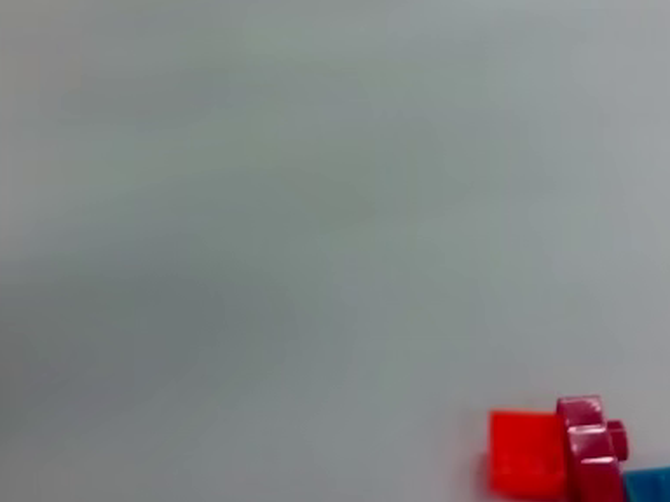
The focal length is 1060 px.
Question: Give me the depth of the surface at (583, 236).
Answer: It's about 28.9 cm away.

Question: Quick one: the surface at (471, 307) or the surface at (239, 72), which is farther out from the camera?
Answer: The surface at (239, 72) lies farther out.

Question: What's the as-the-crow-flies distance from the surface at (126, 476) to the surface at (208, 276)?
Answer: I get 6.2 cm.

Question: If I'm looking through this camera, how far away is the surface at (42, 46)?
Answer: That's 35.9 cm.

